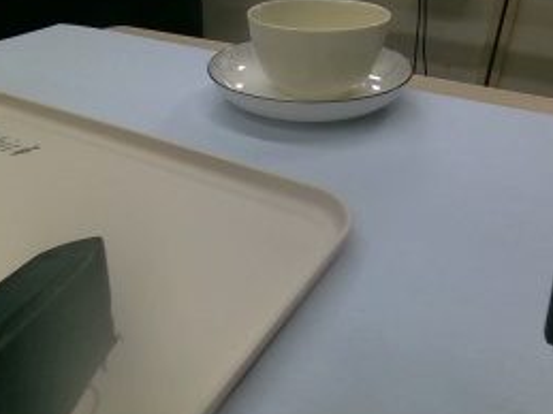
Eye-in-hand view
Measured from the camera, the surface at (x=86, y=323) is 3 in away.
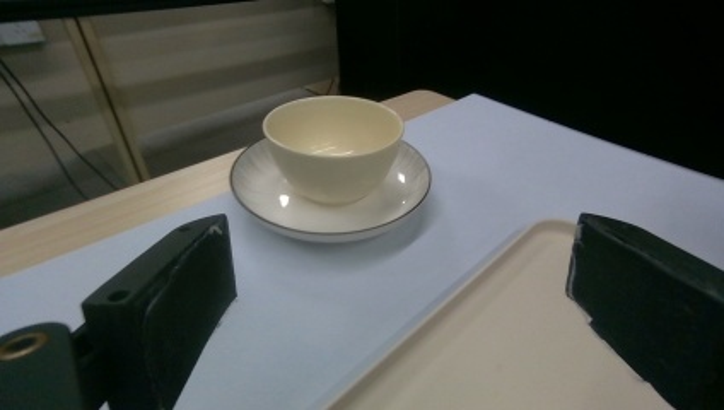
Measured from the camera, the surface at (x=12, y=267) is 12 in away.
